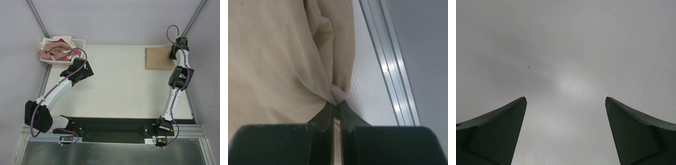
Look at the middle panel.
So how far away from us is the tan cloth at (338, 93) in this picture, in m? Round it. roughly 0.13 m
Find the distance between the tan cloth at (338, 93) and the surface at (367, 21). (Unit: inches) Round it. roughly 6 in
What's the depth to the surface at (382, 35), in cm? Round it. roughly 22 cm
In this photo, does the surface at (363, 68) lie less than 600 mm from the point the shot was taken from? yes
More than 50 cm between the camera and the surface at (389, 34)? no
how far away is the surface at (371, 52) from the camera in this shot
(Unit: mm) roughly 238 mm
